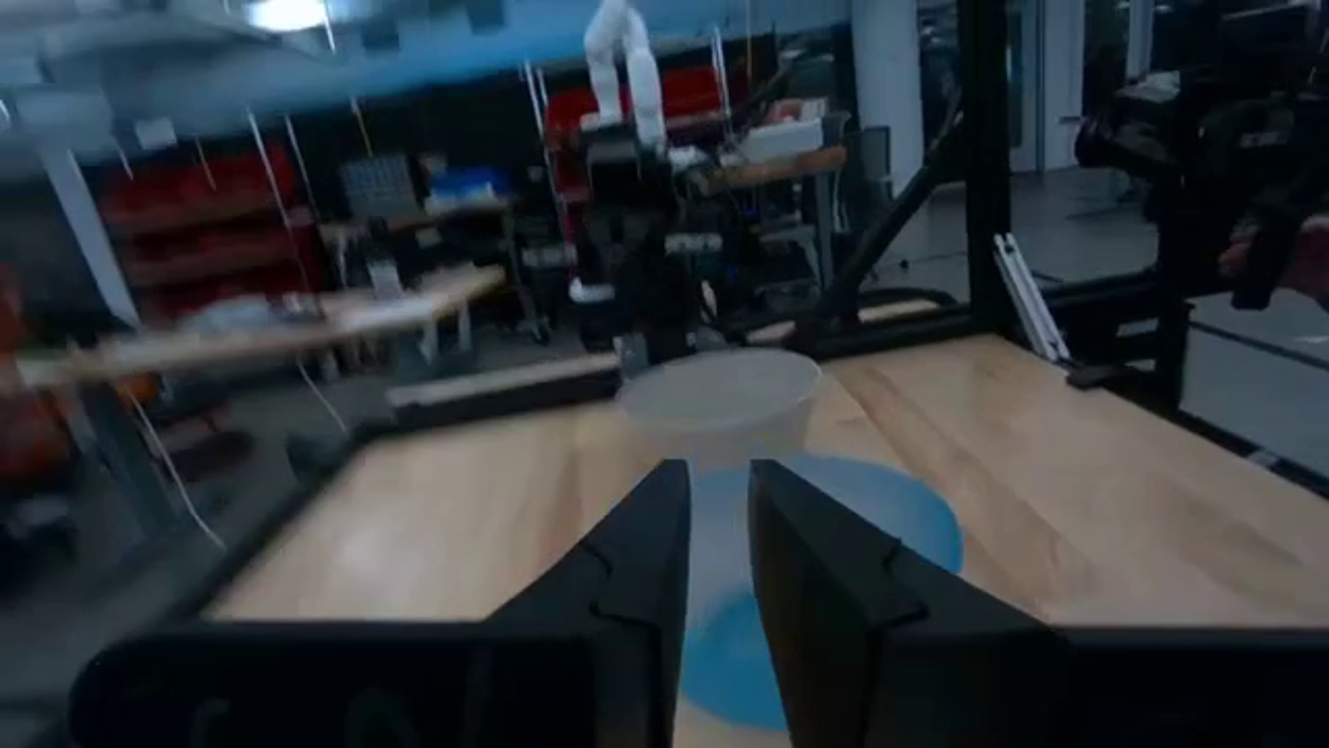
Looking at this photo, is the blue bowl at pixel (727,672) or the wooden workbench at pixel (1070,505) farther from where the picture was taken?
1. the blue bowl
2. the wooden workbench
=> 2. the wooden workbench
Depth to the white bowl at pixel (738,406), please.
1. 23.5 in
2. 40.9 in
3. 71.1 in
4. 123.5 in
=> 1. 23.5 in
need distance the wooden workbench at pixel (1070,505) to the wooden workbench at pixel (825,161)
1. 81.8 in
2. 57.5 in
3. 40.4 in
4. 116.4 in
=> 1. 81.8 in
